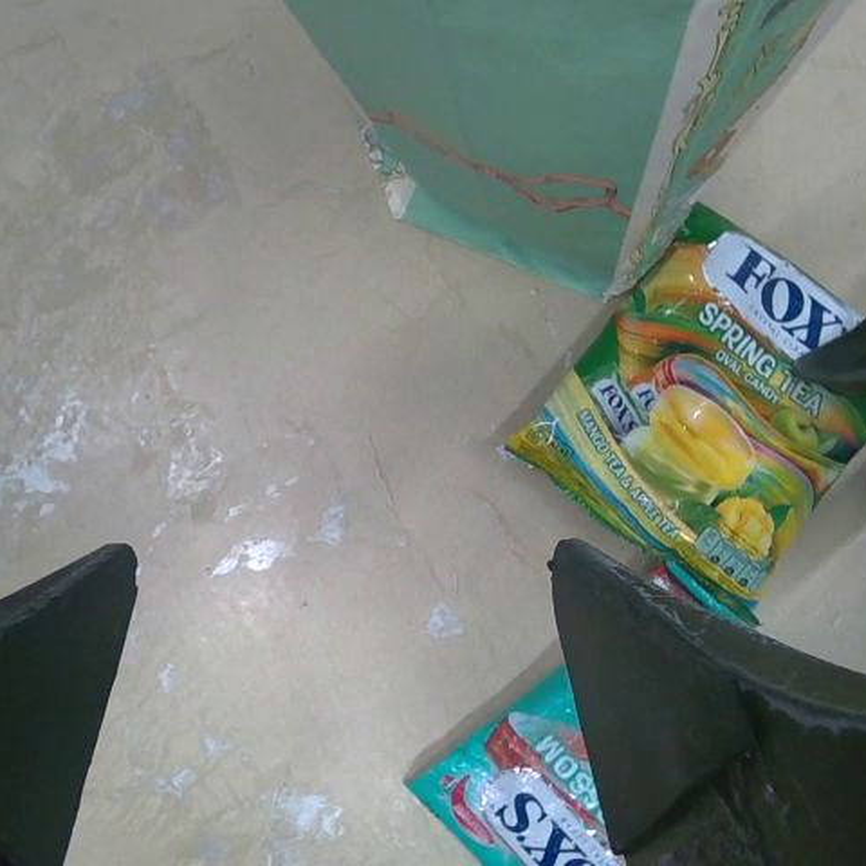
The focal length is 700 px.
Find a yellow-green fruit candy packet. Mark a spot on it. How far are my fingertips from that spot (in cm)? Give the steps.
Where the fingertips would meet: pixel (341, 557), depth: about 14.8 cm
Yellow-green fruit candy packet: pixel (682, 428), depth: about 31.0 cm
Ahead = object depth - fingertip depth = 31.0 - 14.8 = 16.2 cm
Right of the fingertips: about 14.2 cm
Down from the fingertips: about -3.0 cm
Distance = sqrt(ahead^2 + right^2 + down^2) = sqrt(16.2^2 + 14.2^2 + (-3.0)^2) = 21.8 cm
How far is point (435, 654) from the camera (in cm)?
33.2
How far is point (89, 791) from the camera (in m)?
0.329
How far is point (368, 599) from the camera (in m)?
0.333
